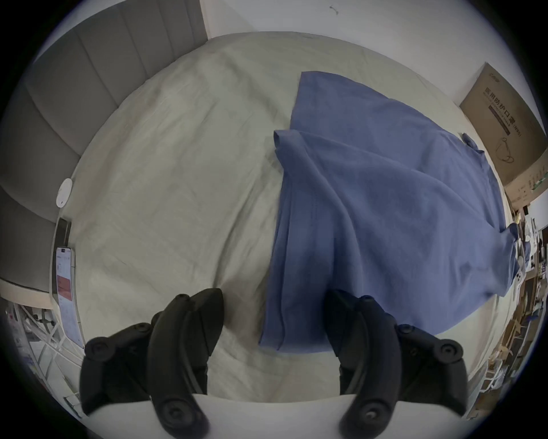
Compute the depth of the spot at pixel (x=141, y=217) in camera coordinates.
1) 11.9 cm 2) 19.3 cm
1
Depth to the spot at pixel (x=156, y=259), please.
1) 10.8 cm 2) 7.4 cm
1
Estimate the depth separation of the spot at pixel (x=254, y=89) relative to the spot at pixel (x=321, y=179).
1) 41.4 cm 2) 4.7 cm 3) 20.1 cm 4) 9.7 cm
2
